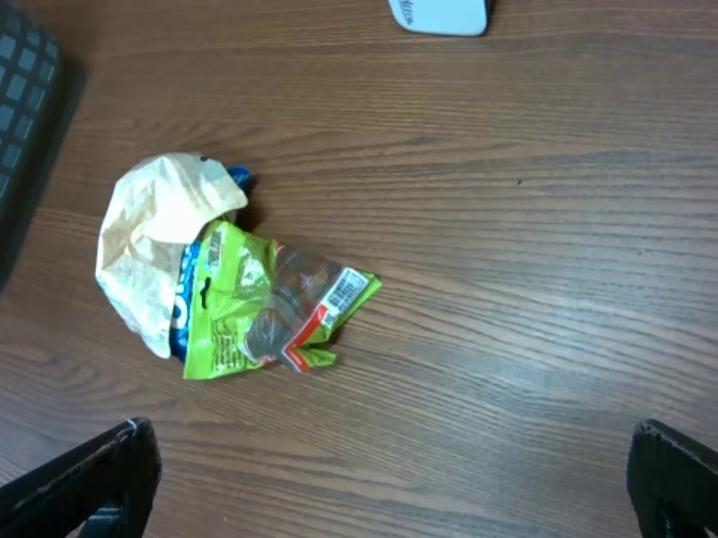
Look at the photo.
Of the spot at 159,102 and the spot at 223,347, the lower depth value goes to the spot at 223,347.
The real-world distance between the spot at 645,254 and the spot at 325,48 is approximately 0.360 m.
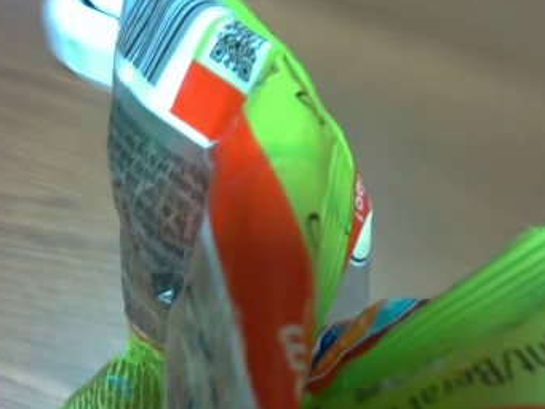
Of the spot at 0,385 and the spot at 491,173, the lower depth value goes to the spot at 0,385.
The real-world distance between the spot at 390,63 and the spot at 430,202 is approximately 0.134 m.
